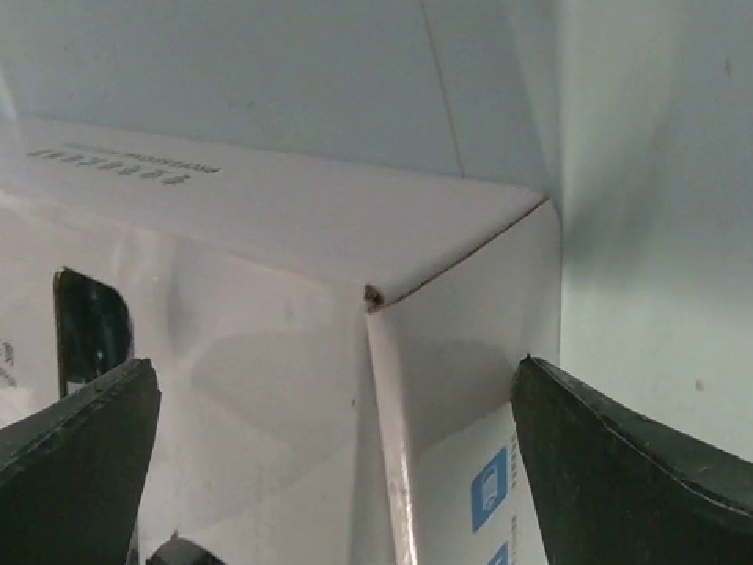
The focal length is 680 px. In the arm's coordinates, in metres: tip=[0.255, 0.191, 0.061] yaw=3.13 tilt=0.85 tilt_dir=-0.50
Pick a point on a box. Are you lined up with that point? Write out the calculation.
Box: at (329, 290)
Going straight down, the gripper lands at: (335, 370)
Offset right in the picture ≈ 0.014 m
Offset up in the picture ≈ 0.033 m
Picture right, in the arm's axes = (cos(yaw), sin(yaw)) = (cos(3.13), sin(3.13)) = (-1.000, 0.012)
Picture up, in the arm's axes = (-sin(yaw), cos(yaw)) = (-0.012, -1.000)
Move = offset right · picture right + offset up · picture up = 0.014 · (-1.000, 0.012) + 0.033 · (-0.012, -1.000) = (-0.014, -0.033) m
New position = tip + move = (0.255, 0.191) + (-0.014, -0.033) = (0.241, 0.158) m
Length of the move = √((-0.014)² + (-0.033)²) = 0.036 m
Lined up (within 0.02 m)? 0.036 ≥ 0.02, so no
